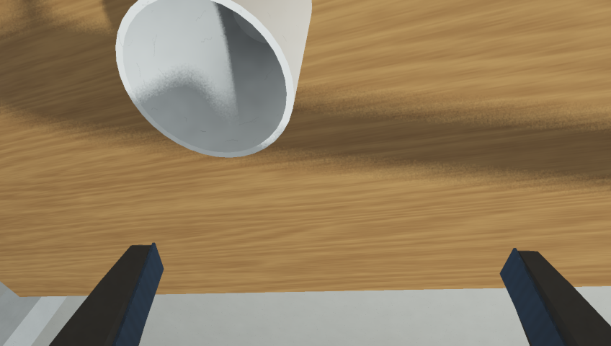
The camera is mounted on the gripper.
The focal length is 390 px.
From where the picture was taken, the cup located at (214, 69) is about 22 cm away.
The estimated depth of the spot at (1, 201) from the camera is 44 cm.
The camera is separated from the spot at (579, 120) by 25 cm.
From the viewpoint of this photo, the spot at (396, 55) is 25 cm away.
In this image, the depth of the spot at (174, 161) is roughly 34 cm.
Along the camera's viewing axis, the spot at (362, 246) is 37 cm out.
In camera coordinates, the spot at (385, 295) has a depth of 170 cm.
